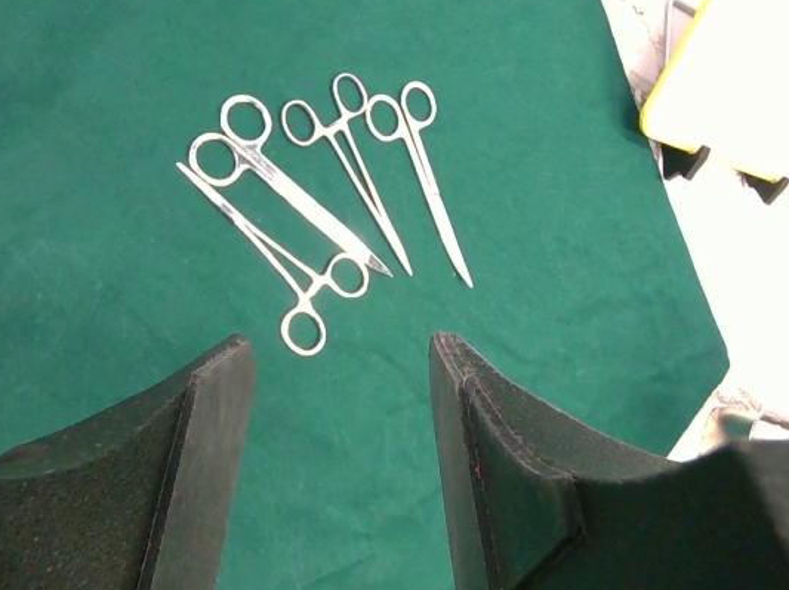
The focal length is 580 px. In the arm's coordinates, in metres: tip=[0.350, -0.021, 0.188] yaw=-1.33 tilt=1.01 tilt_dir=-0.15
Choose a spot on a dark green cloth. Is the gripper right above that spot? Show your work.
Dark green cloth: at (68, 48)
Where the gripper would land: (180, 319)
Offset right in the picture ~ -0.052 m
Offset up in the picture ~ 0.126 m
Picture right, in the arm's axes = (cos(yaw), sin(yaw)) = (cos(-1.33), sin(-1.33)) = (0.238, -0.971)
Picture up, in the arm's axes = (-sin(yaw), cos(yaw)) = (0.971, 0.238)
Move = offset right * picture right + offset up * picture up = -0.052 * (0.238, -0.971) + 0.126 * (0.971, 0.238) = (0.110, 0.080) m
New position = tip + move = (0.350, -0.021) + (0.110, 0.080) = (0.460, 0.059) m
Length of the move = sqrt(0.110**2 + 0.080**2) = 0.136 m
Lined up (within 0.02 m)? 0.136 >= 0.02, so no
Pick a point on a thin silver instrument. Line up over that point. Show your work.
Thin silver instrument: at (338, 129)
Where the gripper would land: (180, 319)
Offset right in the picture ~ 0.088 m
Offset up in the picture ~ 0.107 m
Picture right, in the arm's axes = (cos(yaw), sin(yaw)) = (cos(-1.33), sin(-1.33)) = (0.238, -0.971)
Picture up, in the arm's axes = (-sin(yaw), cos(yaw)) = (0.971, 0.238)
Move = offset right * picture right + offset up * picture up = 0.088 * (0.238, -0.971) + 0.107 * (0.971, 0.238) = (0.125, -0.060) m
New position = tip + move = (0.350, -0.021) + (0.125, -0.060) = (0.475, -0.081) m
Length of the move = sqrt(0.125**2 + (-0.060)**2) = 0.139 m
Lined up before moving (within 0.02 m)? 0.139 >= 0.02, so no
